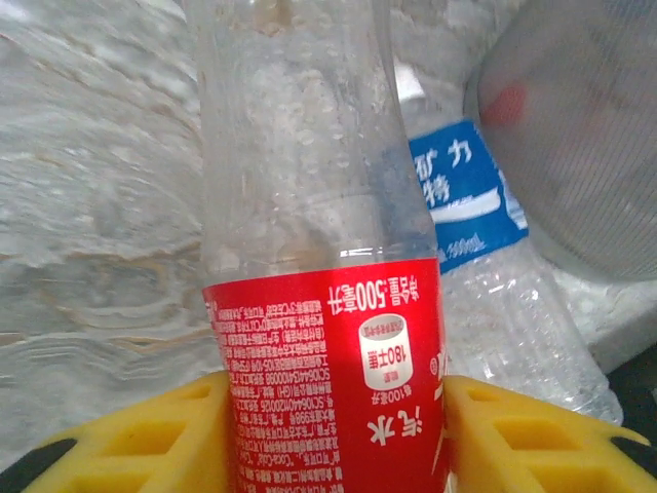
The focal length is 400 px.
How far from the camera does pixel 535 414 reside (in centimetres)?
7.0

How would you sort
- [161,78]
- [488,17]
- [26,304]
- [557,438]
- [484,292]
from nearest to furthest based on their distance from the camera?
[557,438] → [26,304] → [161,78] → [484,292] → [488,17]

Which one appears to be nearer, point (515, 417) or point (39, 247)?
point (515, 417)

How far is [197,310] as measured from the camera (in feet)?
0.629

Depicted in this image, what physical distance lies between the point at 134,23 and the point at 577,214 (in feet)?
0.940

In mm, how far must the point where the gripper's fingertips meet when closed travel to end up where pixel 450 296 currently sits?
161

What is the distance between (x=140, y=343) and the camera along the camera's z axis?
0.179 m

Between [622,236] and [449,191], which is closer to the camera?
[449,191]

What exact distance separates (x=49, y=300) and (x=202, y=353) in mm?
69

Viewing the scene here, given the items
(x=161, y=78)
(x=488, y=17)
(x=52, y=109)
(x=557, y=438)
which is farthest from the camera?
(x=488, y=17)

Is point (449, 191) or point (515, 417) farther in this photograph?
point (449, 191)

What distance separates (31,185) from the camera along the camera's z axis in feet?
0.610

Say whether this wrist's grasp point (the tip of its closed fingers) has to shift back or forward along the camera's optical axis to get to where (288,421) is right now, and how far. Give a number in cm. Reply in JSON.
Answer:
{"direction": "back", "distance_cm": 2.2}

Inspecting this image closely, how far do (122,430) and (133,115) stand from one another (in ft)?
0.623

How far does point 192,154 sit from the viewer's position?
0.216 m

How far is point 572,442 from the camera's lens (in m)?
0.063

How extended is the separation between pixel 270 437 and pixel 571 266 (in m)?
0.263

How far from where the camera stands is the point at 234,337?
0.076 metres

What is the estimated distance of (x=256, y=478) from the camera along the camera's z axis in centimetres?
7.3

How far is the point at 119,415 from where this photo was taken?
71mm

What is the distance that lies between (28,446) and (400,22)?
335 mm

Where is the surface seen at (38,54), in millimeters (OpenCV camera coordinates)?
(-153, -100, 207)

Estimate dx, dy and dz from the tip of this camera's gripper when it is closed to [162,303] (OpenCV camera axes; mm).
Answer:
(-81, -9, 95)

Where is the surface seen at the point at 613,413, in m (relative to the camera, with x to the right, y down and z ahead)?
(0.162, 0.096, 0.231)

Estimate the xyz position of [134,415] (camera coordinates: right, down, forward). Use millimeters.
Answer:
(-36, 30, 71)

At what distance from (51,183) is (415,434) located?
19.9 centimetres

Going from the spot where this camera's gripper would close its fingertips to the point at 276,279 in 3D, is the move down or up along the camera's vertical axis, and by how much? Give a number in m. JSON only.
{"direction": "up", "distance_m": 0.029}
